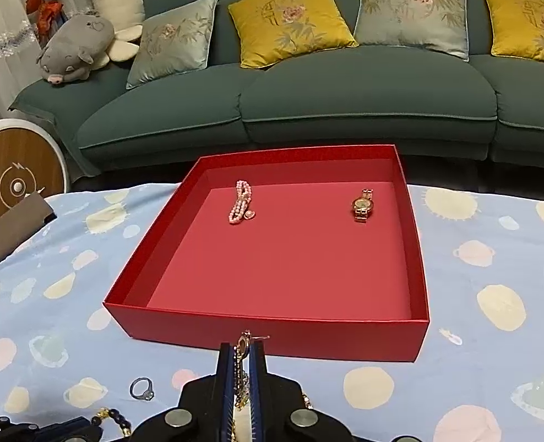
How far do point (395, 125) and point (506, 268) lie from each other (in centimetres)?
61.6

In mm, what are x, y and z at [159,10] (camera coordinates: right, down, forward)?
(-533, -1098, 1426)

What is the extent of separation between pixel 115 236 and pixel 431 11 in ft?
3.84

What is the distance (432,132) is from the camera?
2.549 ft

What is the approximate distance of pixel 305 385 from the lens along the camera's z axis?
0.21 meters

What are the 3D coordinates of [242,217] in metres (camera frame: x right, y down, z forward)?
(-0.033, -0.004, 0.382)

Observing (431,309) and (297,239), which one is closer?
(431,309)

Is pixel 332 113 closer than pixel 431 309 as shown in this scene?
No

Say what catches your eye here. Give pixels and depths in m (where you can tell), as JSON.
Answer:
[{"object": "red box", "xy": [268, 333]}, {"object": "green sofa", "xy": [351, 99], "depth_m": 0.807}, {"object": "dangling flower earring", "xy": [241, 380]}]

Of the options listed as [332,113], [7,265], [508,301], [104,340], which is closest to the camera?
[508,301]

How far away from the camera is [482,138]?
751 mm

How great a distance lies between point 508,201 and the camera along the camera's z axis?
0.32 metres

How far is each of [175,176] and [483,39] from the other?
133.7 centimetres

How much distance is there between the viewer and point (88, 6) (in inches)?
59.83

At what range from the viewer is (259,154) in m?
0.40

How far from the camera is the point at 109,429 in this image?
19.9cm

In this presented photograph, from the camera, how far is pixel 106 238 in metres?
0.41

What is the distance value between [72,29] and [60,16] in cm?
44.7
